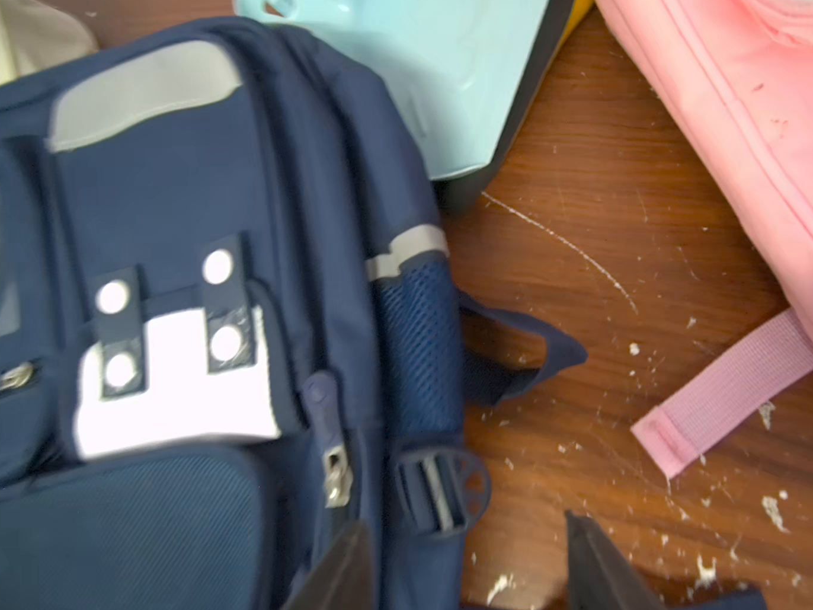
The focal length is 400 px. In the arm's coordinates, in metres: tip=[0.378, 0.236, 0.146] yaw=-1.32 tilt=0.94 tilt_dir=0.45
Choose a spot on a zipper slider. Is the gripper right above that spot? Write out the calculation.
Zipper slider: pixel (320, 386)
Where the gripper would land: (502, 529)
Gap right in the picture: about -0.054 m
Gap up in the picture: about 0.045 m
Picture right, in the arm's axes = (cos(yaw), sin(yaw)) = (cos(-1.32), sin(-1.32)) = (0.248, -0.969)
Picture up, in the arm's axes = (-sin(yaw), cos(yaw)) = (0.969, 0.248)
Move = gap right * picture right + gap up * picture up = -0.054 * (0.248, -0.969) + 0.045 * (0.969, 0.248) = (0.030, 0.063) m
Target = tip + move = (0.378, 0.236) + (0.030, 0.063) = (0.408, 0.299) m
Distance to move = sqrt(0.030^2 + 0.063^2) = 0.070 m
Lined up (within 0.02 m)? 0.070 >= 0.02, so no
